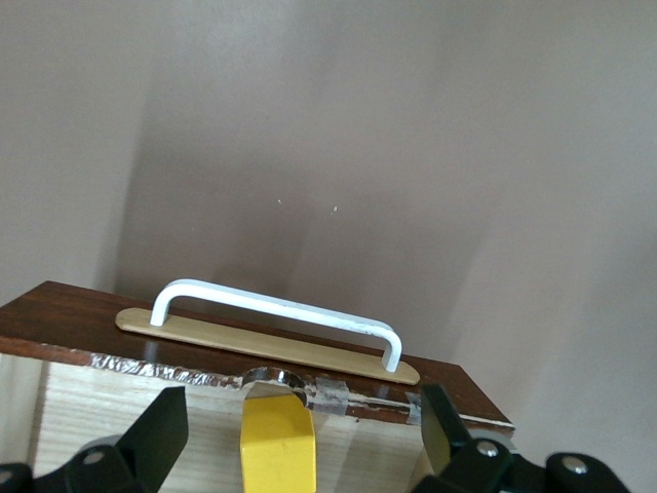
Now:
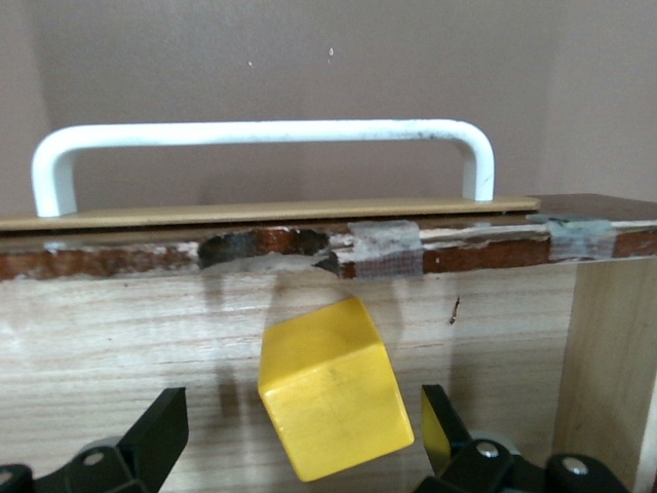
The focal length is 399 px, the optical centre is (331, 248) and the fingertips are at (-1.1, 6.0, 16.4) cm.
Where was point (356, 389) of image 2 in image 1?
[293, 457]
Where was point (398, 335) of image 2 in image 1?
[324, 421]
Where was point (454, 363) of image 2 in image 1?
[352, 445]
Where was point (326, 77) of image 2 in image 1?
[327, 223]
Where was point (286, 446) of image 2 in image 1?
[245, 479]
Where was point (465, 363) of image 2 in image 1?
[359, 447]
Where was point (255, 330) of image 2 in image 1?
[239, 398]
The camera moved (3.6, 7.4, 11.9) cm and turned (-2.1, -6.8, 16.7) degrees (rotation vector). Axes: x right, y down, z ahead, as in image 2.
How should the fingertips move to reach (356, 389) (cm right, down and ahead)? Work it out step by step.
Match in image 1: (293, 457)
Lens distortion: too large to triangulate
Estimated depth ≈ 14.4 cm
Right of the camera = (x - centre x) × depth / focal length = (356 - 331) × 14.4 / 399 = 0.9 cm
Down from the camera = (y - centre y) × depth / focal length = (389 - 248) × 14.4 / 399 = 5.1 cm
Offset = (right, down, depth) - fingertips = (0.9, 5.1, 14.4) - (-1.1, 6.0, 16.4) = (2.0, -0.9, -2.0) cm
Between the fingers? maybe
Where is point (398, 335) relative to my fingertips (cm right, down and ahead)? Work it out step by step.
Match in image 1: (324, 421)
Lens distortion: small
Without the rotation = (324, 421) rotated by (2.1, 6.8, -16.7) degrees = (419, 394)
Parallax in y = 394 - 335 = 59 px
Pixels from centre = 394 - 248 = 146 px
Depth = (focal length × move down - pixels from centre × move ahead) / parallax = (399 × 7.4 - 146 × 11.9) / 59 = (2952.6 - 1737.4) / 59 = 1215.2 / 59 = 20.6 cm
Right of the camera = (x - centre x) × depth / focal length = (398 - 331) × 20.6 / 399 = 3.5 cm
Down from the camera = (y - centre y) × depth / focal length = (335 - 248) × 20.6 / 399 = 4.5 cm
Offset = (right, down, depth) - fingertips = (3.5, 4.5, 20.6) - (-1.1, 6.0, 16.4) = (4.6, -1.5, 4.2) cm
Between the fingers? no
